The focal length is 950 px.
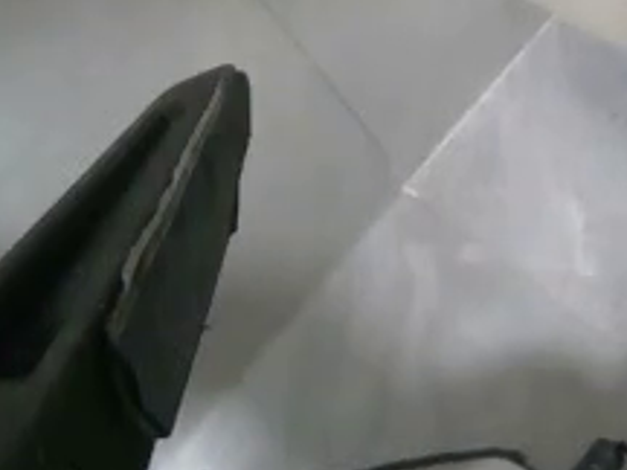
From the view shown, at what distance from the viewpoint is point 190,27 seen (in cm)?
78.7

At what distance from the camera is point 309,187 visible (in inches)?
38.43

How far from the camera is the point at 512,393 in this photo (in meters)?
0.930

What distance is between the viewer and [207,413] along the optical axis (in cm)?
109.1

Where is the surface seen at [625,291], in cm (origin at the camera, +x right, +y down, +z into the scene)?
(30.3, 5.8, 90.5)

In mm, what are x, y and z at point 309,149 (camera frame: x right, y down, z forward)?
(-3, -85, 946)

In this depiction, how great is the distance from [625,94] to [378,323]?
14.13 inches

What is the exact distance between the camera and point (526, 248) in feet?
3.181

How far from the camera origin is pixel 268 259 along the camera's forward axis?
1005 mm

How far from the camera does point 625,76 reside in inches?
38.36

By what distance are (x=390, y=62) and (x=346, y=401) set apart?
353 millimetres

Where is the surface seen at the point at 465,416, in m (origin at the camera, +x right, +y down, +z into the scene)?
(0.150, 0.177, 0.948)

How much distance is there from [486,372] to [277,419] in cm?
23.8

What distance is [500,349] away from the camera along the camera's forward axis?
95.1cm

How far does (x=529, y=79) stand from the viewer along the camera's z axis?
1.029m
